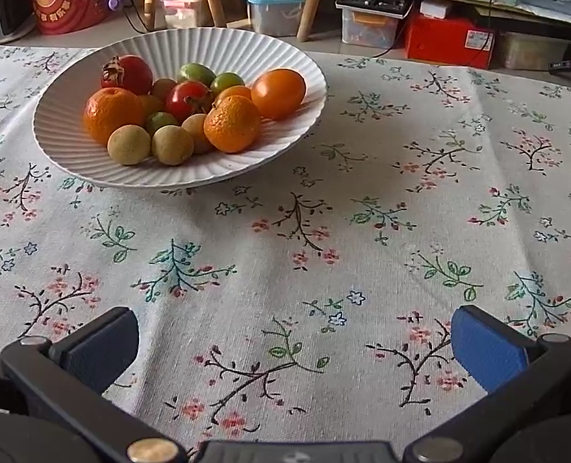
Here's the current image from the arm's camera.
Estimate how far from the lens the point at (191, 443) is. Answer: 19.4 centimeters
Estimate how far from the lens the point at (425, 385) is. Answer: 21.2 centimeters
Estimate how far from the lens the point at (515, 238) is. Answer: 27.2 centimeters
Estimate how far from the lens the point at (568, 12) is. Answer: 94.2 centimeters
